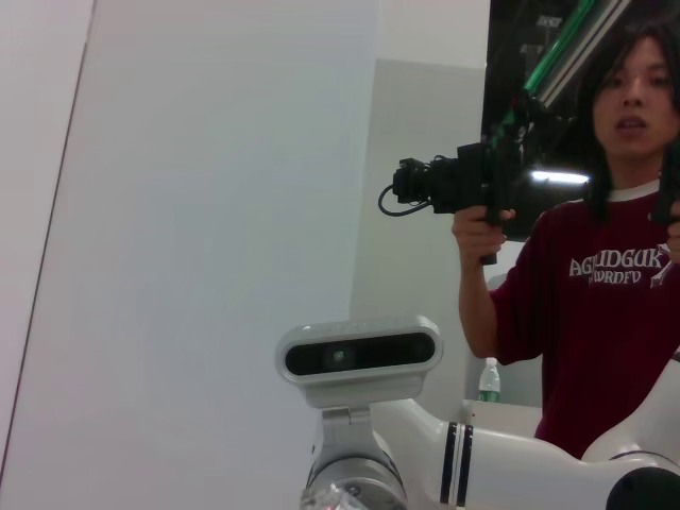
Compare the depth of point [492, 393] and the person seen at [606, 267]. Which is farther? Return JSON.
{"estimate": "point [492, 393]"}
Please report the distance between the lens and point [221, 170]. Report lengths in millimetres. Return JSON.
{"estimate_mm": 848}
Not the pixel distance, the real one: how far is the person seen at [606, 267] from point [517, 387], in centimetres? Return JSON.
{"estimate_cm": 115.6}
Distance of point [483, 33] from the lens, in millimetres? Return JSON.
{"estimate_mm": 1972}
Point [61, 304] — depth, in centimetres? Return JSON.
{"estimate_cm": 78.5}
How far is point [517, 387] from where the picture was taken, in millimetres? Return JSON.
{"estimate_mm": 2115}
